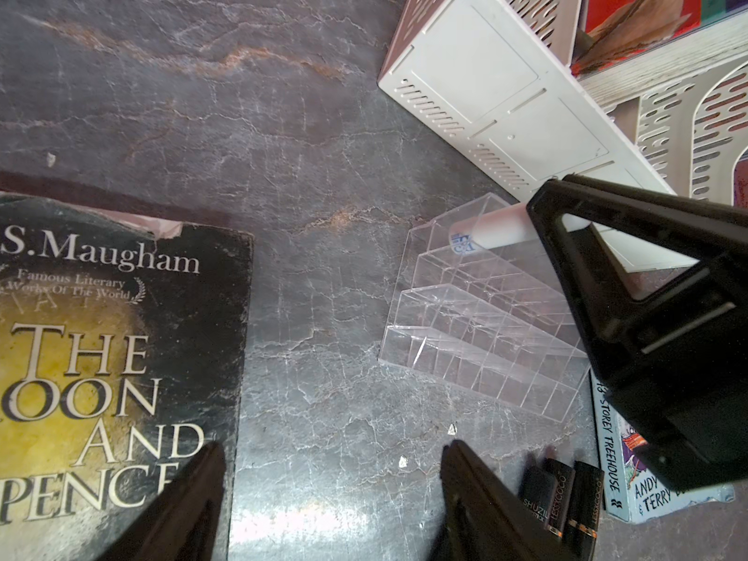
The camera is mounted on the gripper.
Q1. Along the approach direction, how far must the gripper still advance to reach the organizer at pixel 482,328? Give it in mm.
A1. ~149 mm

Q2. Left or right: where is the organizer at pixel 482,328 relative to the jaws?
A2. right

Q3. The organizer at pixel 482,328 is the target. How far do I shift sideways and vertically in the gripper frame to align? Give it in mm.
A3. right: 121 mm, down: 62 mm

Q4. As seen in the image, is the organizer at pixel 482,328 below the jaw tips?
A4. no

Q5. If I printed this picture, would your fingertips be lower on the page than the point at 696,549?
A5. no

